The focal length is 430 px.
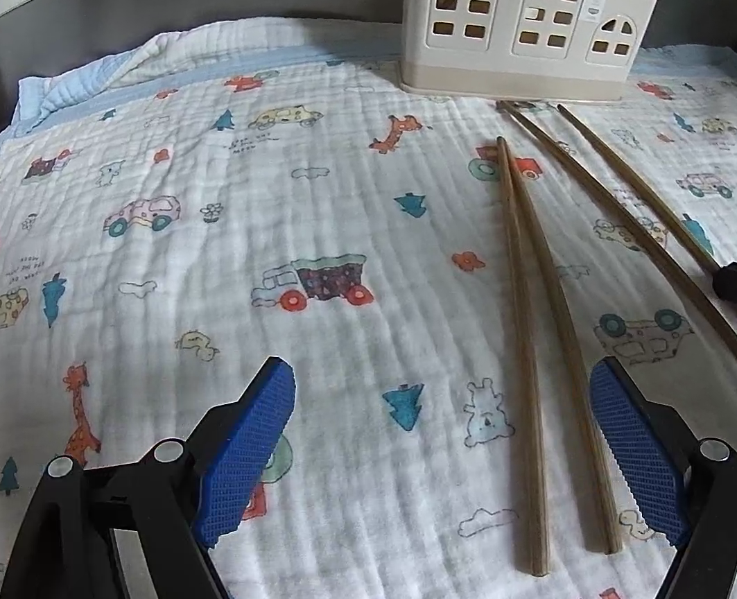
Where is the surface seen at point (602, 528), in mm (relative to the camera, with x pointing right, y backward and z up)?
(81, -125, -89)

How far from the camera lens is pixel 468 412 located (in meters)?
0.156

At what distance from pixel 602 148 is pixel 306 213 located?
0.196 meters

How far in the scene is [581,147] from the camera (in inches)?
9.60

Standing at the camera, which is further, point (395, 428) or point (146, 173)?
point (146, 173)

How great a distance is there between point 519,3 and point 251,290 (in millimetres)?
241

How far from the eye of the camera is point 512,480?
0.460 ft

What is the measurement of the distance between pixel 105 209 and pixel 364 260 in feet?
0.549

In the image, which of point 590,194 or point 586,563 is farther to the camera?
point 590,194

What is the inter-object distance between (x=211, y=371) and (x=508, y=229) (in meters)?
0.155

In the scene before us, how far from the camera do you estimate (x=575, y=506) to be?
131mm

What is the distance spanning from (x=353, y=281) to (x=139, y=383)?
4.21 inches

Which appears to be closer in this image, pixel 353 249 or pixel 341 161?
pixel 353 249

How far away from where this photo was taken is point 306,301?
0.608ft

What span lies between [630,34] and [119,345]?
15.12 inches

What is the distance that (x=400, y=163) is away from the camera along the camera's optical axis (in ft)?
0.770

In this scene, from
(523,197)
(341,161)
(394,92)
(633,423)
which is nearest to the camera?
(633,423)

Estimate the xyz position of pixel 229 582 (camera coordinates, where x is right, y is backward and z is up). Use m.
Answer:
(-0.053, -0.121, -0.100)

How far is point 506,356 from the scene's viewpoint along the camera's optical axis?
0.553 feet

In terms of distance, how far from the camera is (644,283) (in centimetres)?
18.4

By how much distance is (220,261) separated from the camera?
0.653 ft

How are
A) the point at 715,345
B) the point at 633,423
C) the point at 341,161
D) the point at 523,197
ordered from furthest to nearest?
the point at 341,161, the point at 523,197, the point at 715,345, the point at 633,423

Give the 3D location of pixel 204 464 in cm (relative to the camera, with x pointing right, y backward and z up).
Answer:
(-3.3, -7.7, -3.3)
